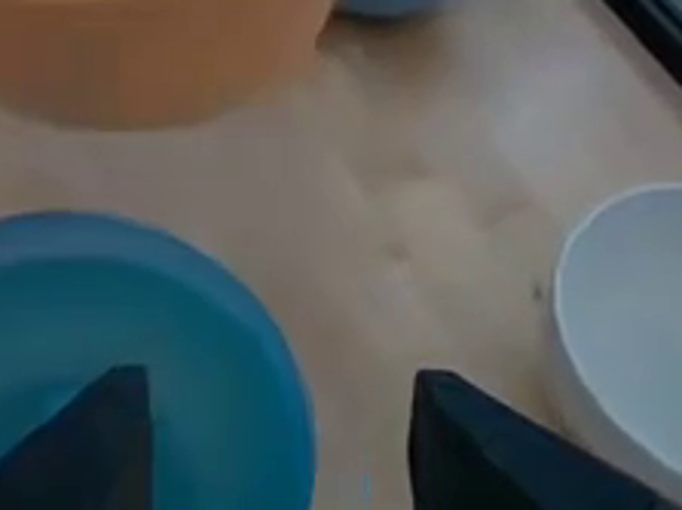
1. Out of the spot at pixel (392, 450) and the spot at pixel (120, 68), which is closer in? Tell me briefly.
The spot at pixel (120, 68) is nearer the lens.
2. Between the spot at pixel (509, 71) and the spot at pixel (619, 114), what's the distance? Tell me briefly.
That's roughly 2.6 inches.
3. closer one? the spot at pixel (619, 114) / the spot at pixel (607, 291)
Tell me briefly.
It looks like the spot at pixel (607, 291) is nearer.
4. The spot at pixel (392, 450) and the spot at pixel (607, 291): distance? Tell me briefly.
~4.7 inches
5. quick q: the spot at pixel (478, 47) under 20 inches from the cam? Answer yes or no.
No
